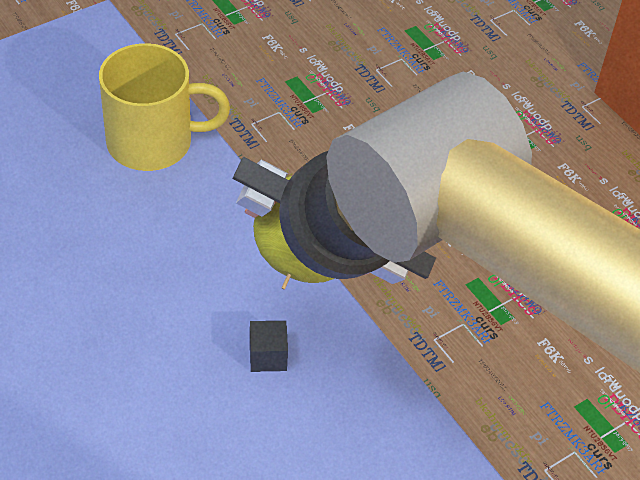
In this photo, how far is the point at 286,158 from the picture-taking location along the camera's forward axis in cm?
217.6

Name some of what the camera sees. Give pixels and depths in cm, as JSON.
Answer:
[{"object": "mug", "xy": [155, 123], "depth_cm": 116.9}]

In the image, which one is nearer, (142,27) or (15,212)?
(15,212)

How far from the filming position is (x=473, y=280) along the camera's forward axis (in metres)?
2.037

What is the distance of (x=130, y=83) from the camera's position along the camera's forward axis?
1.229 meters

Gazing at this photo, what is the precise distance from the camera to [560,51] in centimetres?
237.6

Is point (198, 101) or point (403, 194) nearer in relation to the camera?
point (403, 194)

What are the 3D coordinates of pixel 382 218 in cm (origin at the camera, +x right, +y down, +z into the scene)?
(3.0, -1.0, 63.5)

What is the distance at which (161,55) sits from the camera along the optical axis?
1204 millimetres

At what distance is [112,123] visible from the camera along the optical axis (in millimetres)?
1183

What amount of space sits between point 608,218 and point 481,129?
83mm

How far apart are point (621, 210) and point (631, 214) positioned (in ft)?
0.057

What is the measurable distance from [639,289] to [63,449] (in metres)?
0.605

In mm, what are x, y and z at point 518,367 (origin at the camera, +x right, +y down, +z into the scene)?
(294, 189, 1940)

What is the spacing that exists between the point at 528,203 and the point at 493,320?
55.96 inches

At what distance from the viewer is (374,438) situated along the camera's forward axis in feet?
3.447

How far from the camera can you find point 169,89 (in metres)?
1.234

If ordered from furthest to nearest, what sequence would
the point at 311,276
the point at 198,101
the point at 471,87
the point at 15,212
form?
the point at 198,101 → the point at 15,212 → the point at 311,276 → the point at 471,87
